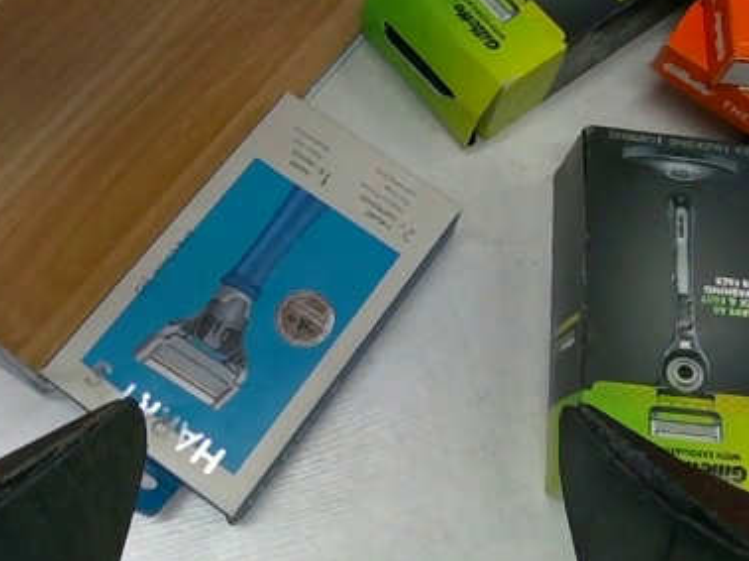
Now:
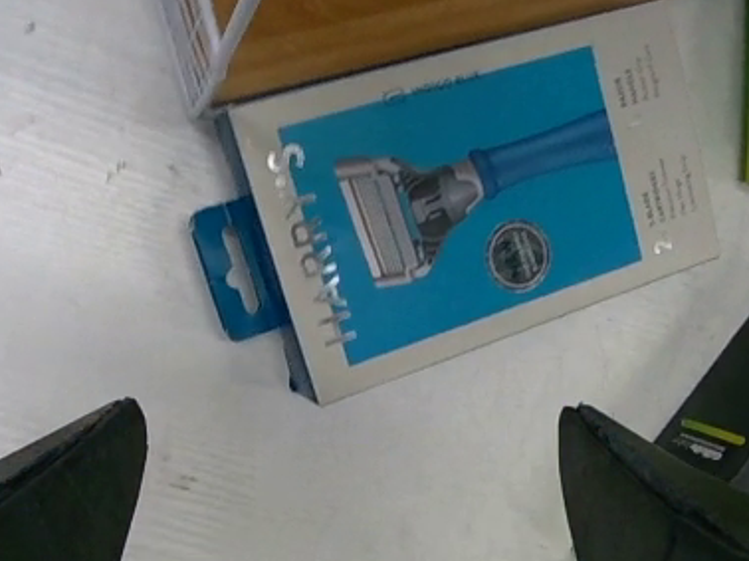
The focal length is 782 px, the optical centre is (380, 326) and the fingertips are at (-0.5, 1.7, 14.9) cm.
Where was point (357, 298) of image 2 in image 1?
[208, 426]
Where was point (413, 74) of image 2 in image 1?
[147, 264]
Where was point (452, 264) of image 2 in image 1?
[260, 357]
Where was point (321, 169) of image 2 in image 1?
[126, 363]
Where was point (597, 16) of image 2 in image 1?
[246, 139]
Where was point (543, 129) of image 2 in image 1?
[262, 229]
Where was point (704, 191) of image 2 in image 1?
[413, 177]
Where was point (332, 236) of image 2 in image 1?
[163, 399]
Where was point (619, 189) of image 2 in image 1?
[346, 224]
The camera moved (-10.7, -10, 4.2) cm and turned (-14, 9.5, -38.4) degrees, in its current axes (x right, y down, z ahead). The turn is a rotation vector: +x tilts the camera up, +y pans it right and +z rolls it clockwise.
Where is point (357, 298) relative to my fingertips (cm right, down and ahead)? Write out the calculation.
Match in image 1: (208, 426)
Lens distortion: small
With the camera's turn undone = (208, 426) rotated by (14, -9.5, 38.4) degrees = (108, 65)
Disparity in x = 108 - 357 = -249 px
Pixels from centre = 108 - 380 = -272 px
Depth = (focal length · move right - pixels from centre · move ahead) / disparity = (782 · (-10.7) - (-272) · 4.2) / (-249) = (-8367.4 - (-1142.4)) / (-249) = -7225 / (-249) = 29.0 cm
Right of the camera = (x - centre x) · depth / focal length = (357 - 380) · 29.0 / 782 = -0.9 cm
Down from the camera = (y - centre y) · depth / focal length = (298 - 326) · 29.0 / 782 = -1.0 cm
From the fingertips = (right, down, depth) - fingertips = (-0.9, -1.0, 29.0) - (-0.5, 1.7, 14.9) = (-0.4, -2.7, 14.1) cm
Between the fingers? no
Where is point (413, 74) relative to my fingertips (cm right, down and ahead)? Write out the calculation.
Match in image 1: (147, 264)
Lens distortion: small
With the camera's turn undone = (147, 264) rotated by (14, -9.5, 38.4) degrees = (154, -132)
Disparity in x = 154 - 413 = -259 px
Pixels from centre = 154 - 380 = -226 px
Depth = (focal length · move right - pixels from centre · move ahead) / disparity = (782 · (-10.7) - (-226) · 4.2) / (-259) = (-8367.4 - (-949.2)) / (-259) = -7418.2 / (-259) = 28.6 cm
Right of the camera = (x - centre x) · depth / focal length = (413 - 380) · 28.6 / 782 = 1.2 cm
Down from the camera = (y - centre y) · depth / focal length = (74 - 326) · 28.6 / 782 = -9.2 cm
From the fingertips = (right, down, depth) - fingertips = (1.2, -9.2, 28.6) - (-0.5, 1.7, 14.9) = (1.7, -10.9, 13.7) cm
Between the fingers? no
